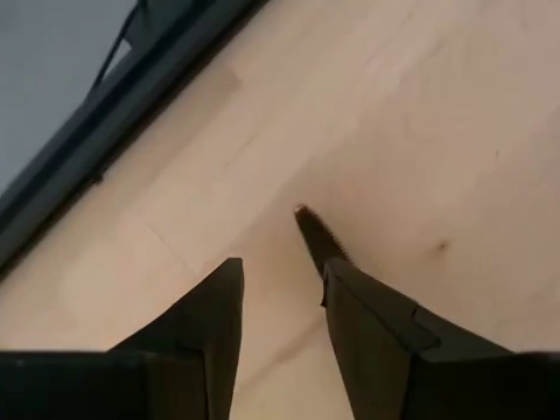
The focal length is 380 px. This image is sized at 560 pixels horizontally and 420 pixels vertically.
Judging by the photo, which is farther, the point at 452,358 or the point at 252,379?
the point at 252,379

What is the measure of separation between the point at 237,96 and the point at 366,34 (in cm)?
5.9

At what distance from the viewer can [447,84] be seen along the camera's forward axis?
154mm

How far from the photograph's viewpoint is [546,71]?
15.0cm

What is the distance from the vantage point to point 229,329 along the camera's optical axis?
0.253ft

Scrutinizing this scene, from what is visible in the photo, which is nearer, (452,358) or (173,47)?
(452,358)

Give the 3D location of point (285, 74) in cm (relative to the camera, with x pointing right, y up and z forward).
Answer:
(0.2, 5.8, 16.1)

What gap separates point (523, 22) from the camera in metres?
0.151

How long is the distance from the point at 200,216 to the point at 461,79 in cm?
12.0

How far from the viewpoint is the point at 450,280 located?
0.153 m

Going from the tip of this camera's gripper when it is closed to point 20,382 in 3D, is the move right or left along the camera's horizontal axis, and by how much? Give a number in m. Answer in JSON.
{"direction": "left", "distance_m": 0.026}

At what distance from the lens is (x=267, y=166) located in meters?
0.162

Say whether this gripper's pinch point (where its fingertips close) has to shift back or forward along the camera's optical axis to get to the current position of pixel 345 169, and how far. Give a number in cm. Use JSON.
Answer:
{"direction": "forward", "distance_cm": 4.8}

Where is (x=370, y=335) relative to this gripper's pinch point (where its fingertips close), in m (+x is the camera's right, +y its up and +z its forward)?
(0.017, -0.005, -0.032)

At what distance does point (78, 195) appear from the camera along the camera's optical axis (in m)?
0.171

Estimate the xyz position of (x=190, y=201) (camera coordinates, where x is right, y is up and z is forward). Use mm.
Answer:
(-40, 4, 166)

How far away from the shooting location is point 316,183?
160 mm

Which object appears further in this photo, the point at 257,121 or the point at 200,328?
the point at 257,121

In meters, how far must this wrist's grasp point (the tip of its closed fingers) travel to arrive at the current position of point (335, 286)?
0.017

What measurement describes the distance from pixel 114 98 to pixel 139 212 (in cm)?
5.1

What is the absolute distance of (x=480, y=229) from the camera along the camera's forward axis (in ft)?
0.499

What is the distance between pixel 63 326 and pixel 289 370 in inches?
4.32

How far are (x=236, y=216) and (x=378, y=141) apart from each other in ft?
0.218

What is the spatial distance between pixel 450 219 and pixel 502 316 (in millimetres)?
42

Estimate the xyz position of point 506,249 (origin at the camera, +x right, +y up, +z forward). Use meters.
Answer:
(0.087, -0.015, 0.151)
